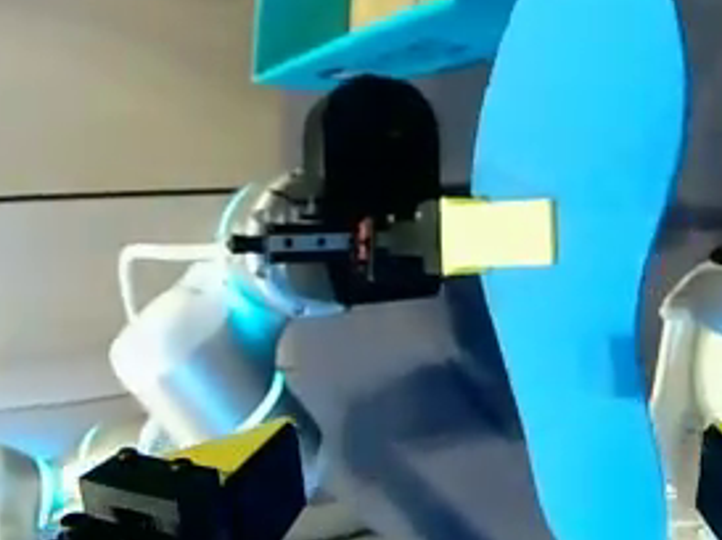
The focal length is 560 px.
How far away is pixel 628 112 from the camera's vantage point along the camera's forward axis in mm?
151

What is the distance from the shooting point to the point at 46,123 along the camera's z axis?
4.501ft

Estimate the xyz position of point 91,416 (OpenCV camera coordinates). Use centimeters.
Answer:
(-100.8, 53.1, 181.8)

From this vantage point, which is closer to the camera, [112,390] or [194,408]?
[194,408]

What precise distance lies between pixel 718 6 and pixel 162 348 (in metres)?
0.461

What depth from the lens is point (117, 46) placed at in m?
1.520

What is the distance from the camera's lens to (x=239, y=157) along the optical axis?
1682 millimetres

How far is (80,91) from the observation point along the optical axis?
143.9 cm

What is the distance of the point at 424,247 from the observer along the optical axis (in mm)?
206

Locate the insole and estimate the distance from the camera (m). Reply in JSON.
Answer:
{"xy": [585, 242], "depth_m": 0.166}

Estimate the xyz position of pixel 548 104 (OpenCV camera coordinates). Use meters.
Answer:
(0.063, -0.057, 0.178)

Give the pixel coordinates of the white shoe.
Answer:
[718, 345]

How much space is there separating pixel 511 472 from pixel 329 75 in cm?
47.8

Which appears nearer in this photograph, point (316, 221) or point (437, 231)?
point (437, 231)

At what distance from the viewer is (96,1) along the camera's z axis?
1.492 metres

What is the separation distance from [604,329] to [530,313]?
1.23 inches

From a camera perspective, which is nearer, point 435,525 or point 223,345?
point 223,345

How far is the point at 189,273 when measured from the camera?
1.361 feet

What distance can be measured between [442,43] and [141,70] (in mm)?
1391
